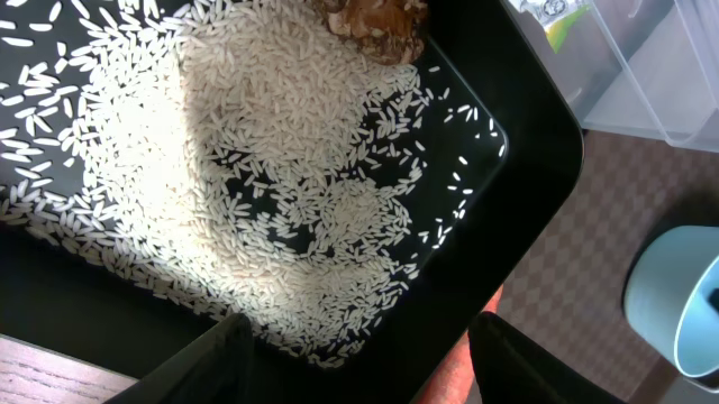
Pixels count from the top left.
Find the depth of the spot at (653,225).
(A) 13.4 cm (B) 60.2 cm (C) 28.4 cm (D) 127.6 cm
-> C
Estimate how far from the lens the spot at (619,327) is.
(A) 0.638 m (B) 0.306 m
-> B
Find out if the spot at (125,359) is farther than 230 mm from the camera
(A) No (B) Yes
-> A
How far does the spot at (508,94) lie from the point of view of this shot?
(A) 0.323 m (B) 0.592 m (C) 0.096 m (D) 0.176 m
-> D
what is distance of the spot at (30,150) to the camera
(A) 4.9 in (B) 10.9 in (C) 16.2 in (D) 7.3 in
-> A
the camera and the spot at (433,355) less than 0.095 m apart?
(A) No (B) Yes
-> A
